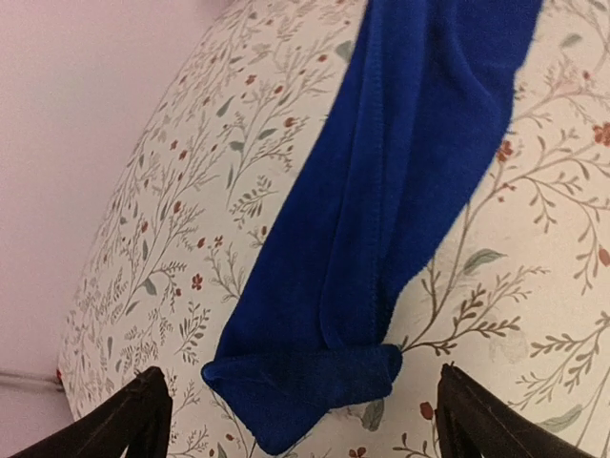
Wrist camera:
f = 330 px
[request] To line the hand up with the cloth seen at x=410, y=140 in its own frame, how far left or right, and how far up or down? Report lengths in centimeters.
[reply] Right by 7.3 centimeters, up by 4.9 centimeters
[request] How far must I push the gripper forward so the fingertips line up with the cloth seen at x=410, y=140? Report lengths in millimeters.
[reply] About 151 millimeters
